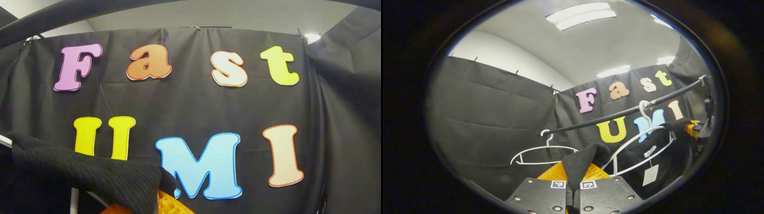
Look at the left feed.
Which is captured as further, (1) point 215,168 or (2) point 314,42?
(2) point 314,42

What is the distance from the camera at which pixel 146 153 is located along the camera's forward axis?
2.583 feet

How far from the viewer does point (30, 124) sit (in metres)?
0.81

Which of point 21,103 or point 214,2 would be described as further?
point 214,2

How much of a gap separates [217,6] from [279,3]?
82.8 cm

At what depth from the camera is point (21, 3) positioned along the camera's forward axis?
1251 millimetres

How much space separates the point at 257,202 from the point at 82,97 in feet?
3.16

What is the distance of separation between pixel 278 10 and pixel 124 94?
237.0 cm

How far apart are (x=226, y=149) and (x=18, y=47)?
139.1 cm

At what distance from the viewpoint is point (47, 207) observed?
4.73 inches

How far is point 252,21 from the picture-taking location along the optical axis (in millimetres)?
2415

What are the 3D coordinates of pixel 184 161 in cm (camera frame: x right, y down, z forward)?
(-1.9, 24.6, 77.4)

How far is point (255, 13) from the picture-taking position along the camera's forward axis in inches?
89.94

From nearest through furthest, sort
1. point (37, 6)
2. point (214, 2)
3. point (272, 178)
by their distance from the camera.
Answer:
point (272, 178), point (37, 6), point (214, 2)

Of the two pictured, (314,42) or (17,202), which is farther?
(314,42)

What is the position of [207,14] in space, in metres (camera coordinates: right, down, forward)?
(0.269, -1.315, 2.333)

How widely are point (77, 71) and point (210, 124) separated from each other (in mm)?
760

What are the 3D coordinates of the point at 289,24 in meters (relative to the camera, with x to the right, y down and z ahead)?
(1.453, -1.260, 2.397)

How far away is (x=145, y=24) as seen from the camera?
246.2cm

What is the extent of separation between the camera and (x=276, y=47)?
1.03m

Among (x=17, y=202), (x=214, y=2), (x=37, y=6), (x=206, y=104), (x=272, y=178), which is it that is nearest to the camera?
(x=17, y=202)

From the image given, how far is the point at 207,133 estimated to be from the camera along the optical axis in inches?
32.44

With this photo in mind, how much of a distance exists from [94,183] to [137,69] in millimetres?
926
